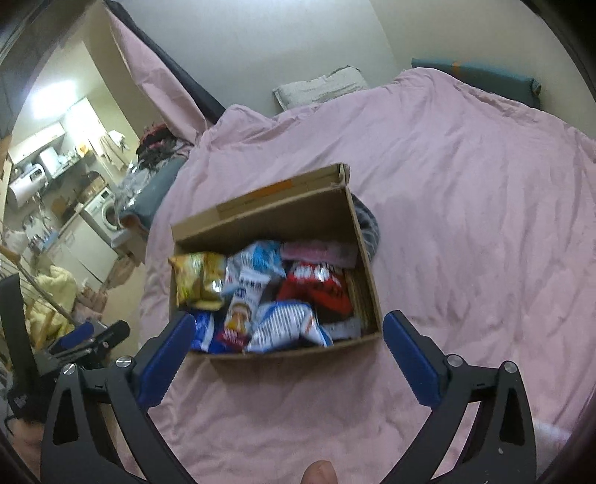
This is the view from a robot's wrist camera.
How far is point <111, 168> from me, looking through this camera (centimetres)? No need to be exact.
About 222 cm.

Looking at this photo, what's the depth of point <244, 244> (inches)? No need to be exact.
About 15 in.

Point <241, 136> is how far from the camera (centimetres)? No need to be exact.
About 94 cm.

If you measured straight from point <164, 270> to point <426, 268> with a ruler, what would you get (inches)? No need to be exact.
About 23 in.

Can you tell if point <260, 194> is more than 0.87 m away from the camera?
No.

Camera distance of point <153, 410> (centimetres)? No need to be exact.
About 28 cm.

